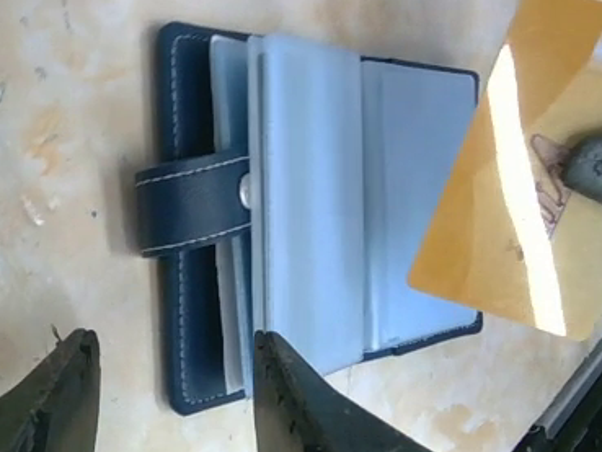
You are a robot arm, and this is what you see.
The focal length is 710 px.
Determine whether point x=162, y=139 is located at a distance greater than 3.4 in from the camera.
yep
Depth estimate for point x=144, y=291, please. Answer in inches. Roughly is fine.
approx. 7 in
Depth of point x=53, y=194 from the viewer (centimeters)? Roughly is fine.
approx. 16 cm
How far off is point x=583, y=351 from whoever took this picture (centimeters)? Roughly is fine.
approx. 40 cm
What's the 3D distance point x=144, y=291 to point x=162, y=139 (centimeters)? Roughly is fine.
approx. 4 cm
